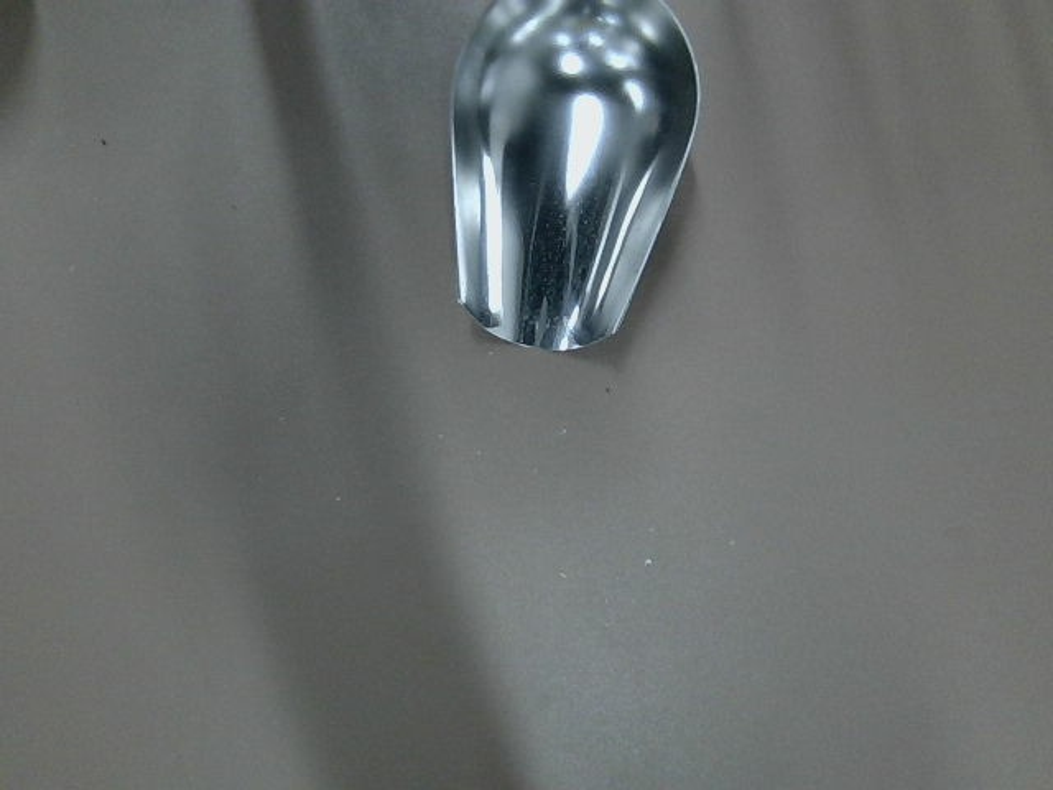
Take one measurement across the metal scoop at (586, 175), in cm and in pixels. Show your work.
True size ≈ 9.2 cm
Edges: (454, 175), (680, 175)
Size in pixels = 680 - 454 = 226 px
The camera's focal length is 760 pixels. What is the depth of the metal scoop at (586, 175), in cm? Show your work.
Distance = focal length * true size / size in pixels = 760 * 9.2 / 226 = 30.9 cm
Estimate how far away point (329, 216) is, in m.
0.34
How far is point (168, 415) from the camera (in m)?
0.34
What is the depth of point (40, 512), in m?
0.34
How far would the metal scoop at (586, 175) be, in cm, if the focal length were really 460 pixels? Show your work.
Distance = focal length * true size / size in pixels = 460 * 9.2 / 226 = 18.7 cm
